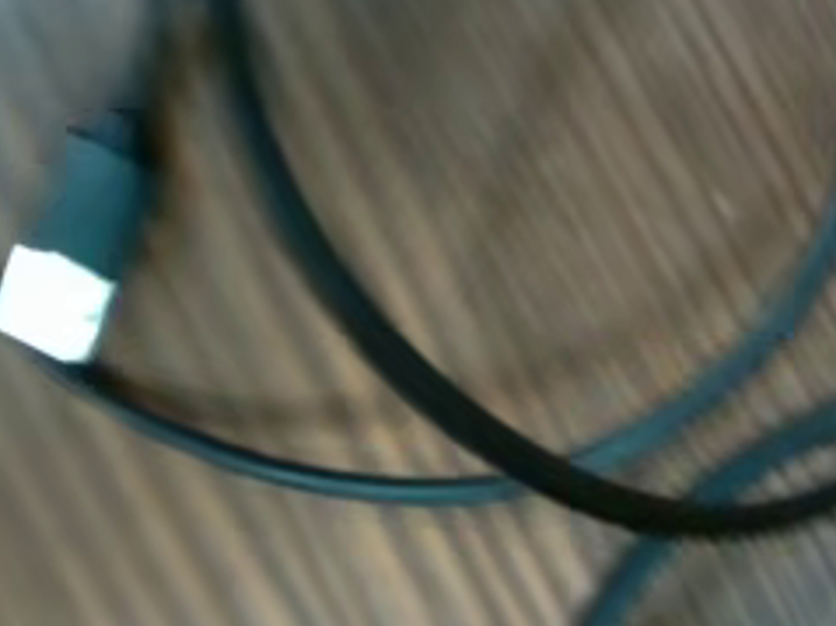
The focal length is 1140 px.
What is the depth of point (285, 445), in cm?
15.7
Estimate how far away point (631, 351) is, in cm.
14.3
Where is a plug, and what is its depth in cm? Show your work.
Location: (71, 260)
Edges: (34, 346), (131, 114)
Size in pixels = sqrt((131 - 34)**2 + (346 - 114)**2) = 251 px
Physical size ~ 3.6 cm
Distance from the camera = focal length * physical size / size in pixels = 1140 * 3.6 / 251 = 16.4 cm
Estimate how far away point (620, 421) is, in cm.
14.5
